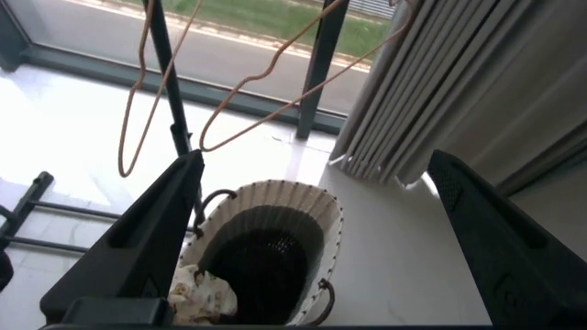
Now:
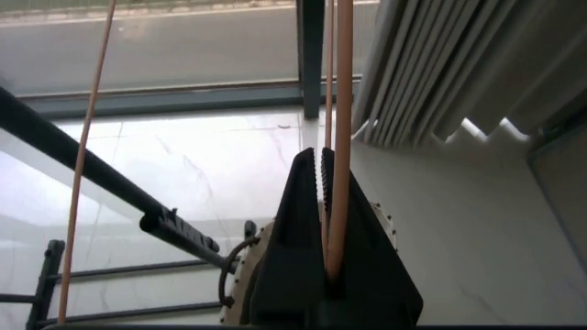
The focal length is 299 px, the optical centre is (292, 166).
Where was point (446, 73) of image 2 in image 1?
[413, 126]
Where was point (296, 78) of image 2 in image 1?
[298, 103]
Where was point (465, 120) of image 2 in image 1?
[424, 174]
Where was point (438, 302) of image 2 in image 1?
[366, 316]
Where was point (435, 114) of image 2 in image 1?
[400, 159]
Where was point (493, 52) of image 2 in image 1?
[450, 119]
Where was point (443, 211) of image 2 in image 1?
[389, 242]
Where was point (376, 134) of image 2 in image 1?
[350, 165]
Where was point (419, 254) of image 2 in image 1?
[360, 272]
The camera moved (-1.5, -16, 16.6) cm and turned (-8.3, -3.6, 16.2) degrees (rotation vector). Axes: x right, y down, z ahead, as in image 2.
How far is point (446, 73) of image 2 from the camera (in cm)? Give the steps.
Match in image 1: (413, 126)
Lens distortion: small
Corrected for the turn = (413, 126) rotated by (8.3, 3.6, -16.2) degrees = (417, 42)
Disparity in y = 42 - 73 = -31 px
Pixels from centre = 42 - 166 = -124 px
Depth = (focal length * move down - pixels from centre * move ahead) / disparity = (299 * (-16) - (-124) * 16.6) / (-31) = (-4784 - (-2058.4)) / (-31) = -2725.6 / (-31) = 87.9 cm
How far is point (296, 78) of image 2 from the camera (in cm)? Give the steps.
Match in image 1: (298, 103)
Lens distortion: small
Corrected for the turn = (298, 103) rotated by (8.3, 3.6, -16.2) degrees = (292, 55)
Disparity in y = 55 - 78 = -23 px
Pixels from centre = 55 - 166 = -111 px
Depth = (focal length * move down - pixels from centre * move ahead) / disparity = (299 * (-16) - (-111) * 16.6) / (-23) = (-4784 - (-1842.6)) / (-23) = -2941.4 / (-23) = 127.9 cm
